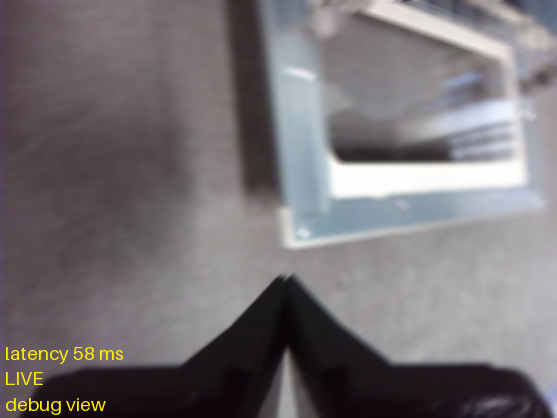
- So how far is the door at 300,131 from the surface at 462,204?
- approximately 15.0 cm
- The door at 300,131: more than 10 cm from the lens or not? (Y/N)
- Y
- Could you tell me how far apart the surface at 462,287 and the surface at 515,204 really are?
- approximately 8.7 cm
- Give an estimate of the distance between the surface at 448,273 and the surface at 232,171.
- approximately 22.6 cm
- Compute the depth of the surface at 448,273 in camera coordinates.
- approximately 34.5 cm
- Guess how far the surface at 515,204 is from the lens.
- approximately 32.7 cm
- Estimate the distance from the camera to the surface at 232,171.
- approximately 22.1 cm
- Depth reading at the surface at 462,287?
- approximately 35.8 cm
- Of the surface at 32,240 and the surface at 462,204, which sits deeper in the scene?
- the surface at 462,204
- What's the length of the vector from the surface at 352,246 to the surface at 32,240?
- approximately 18.8 cm
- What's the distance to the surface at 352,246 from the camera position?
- approximately 27.6 cm
